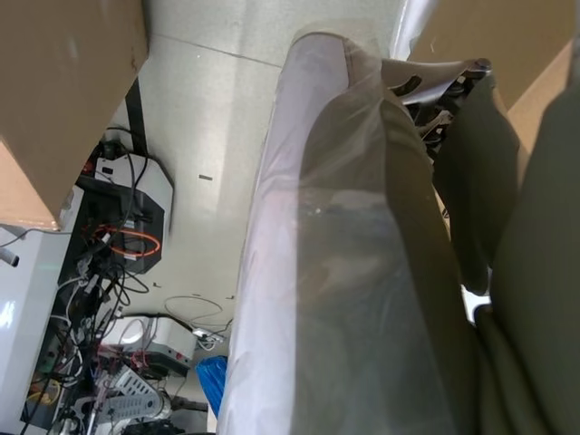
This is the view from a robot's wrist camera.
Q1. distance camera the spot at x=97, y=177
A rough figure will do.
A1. It's about 0.95m away.

